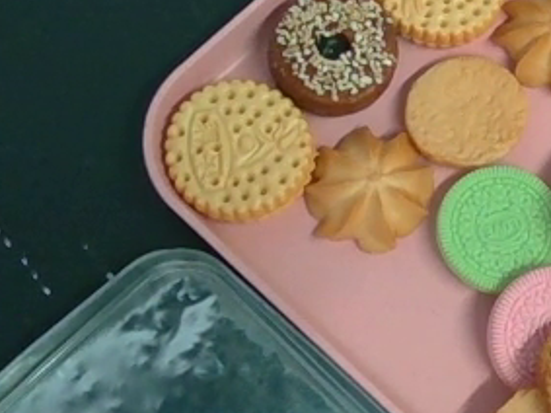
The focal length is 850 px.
- How far from the camera would you say the spot at pixel x=148, y=330 is in mm?
- Its depth is about 286 millimeters.
- Please compute the straight-line distance between the spot at pixel x=341, y=400 and the spot at pixel x=148, y=330. I need it in mm.
- Around 66 millimeters.
- Please determine how far apart the spot at pixel x=326, y=84 and the spot at pixel x=400, y=92 are. I need it in mm.
- roughly 30 millimeters
- What distance is the spot at pixel x=326, y=84 from the camera at in mm?
- About 284 millimeters from the camera.
- what is distance of the spot at pixel x=53, y=357 to the camera
I need it in mm.
- Around 287 millimeters.
- I'd like the distance from the camera to the spot at pixel x=400, y=92. I need it in mm.
- Close to 298 millimeters.
- Estimate the distance that separates the spot at pixel x=331, y=283 and the spot at pixel x=53, y=357. I need it in mm.
- Somewhere around 89 millimeters.
